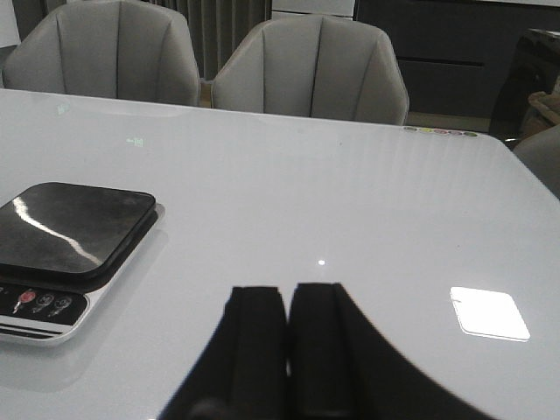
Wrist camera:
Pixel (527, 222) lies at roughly 53.5 cm from the camera.
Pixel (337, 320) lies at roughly 9.2 cm from the camera.
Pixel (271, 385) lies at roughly 7.3 cm from the camera.
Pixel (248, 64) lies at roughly 109.6 cm from the camera.
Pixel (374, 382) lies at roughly 7.3 cm from the camera.
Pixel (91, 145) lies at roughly 67.4 cm from the camera.
